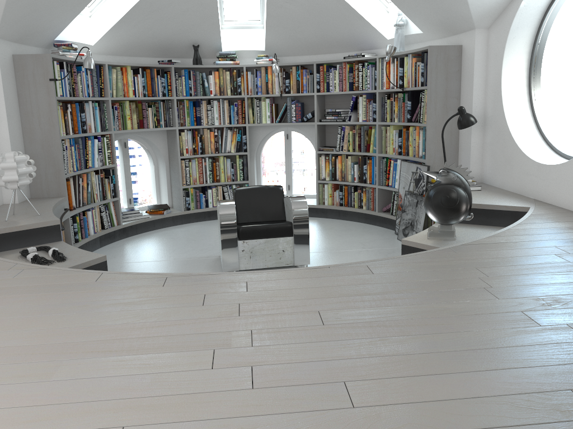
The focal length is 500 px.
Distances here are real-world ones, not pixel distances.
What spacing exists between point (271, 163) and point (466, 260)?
28403 mm

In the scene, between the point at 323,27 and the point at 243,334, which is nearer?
the point at 243,334

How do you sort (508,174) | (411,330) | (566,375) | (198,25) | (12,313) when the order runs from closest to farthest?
(566,375) → (411,330) → (12,313) → (508,174) → (198,25)

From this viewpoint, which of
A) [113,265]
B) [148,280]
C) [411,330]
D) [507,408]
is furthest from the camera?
[113,265]

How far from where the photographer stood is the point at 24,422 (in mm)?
1338

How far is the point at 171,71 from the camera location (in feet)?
20.4

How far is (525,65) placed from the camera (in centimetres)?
450

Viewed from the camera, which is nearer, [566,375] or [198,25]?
[566,375]

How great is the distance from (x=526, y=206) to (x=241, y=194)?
2581mm

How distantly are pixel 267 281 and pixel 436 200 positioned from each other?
1.66 metres

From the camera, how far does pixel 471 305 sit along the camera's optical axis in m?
2.01

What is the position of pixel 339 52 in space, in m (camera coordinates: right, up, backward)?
(0.70, 1.93, -6.52)

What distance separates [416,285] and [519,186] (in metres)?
2.55

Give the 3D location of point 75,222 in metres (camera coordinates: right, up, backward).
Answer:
(-2.18, -0.23, -5.11)

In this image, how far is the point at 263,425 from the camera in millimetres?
1294

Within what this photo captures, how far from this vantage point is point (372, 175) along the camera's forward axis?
615 cm

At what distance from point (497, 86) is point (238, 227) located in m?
2.72

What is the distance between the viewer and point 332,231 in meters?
5.98

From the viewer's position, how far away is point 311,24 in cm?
612

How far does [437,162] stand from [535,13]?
1624 millimetres

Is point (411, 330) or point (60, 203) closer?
point (411, 330)

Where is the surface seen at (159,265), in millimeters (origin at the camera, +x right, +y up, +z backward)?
(-1252, -650, -4878)

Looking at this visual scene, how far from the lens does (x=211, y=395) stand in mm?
1437
